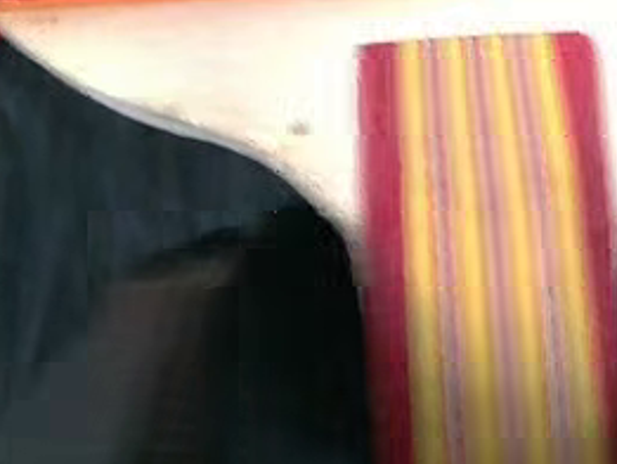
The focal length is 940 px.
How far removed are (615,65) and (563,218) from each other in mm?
20

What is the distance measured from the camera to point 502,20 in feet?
0.340

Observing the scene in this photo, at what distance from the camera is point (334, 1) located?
107 millimetres

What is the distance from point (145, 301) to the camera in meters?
0.086

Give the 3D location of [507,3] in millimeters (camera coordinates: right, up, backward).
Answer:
(23, 26, -104)

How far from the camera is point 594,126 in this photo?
99 mm

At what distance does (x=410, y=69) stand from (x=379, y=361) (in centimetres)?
3.4

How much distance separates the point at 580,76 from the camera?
0.101m

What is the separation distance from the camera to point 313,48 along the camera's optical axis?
0.350ft

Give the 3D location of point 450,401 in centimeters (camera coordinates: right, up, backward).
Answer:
(1.3, -1.6, -8.7)

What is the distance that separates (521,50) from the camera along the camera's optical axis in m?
0.102

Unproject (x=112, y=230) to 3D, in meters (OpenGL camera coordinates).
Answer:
(-0.026, 0.000, -0.128)

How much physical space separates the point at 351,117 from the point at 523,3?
2.4 cm

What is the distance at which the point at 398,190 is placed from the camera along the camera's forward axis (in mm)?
98

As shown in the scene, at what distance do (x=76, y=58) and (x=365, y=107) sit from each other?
0.035 metres

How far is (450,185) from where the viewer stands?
0.098 meters

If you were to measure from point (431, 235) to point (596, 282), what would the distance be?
0.017 meters
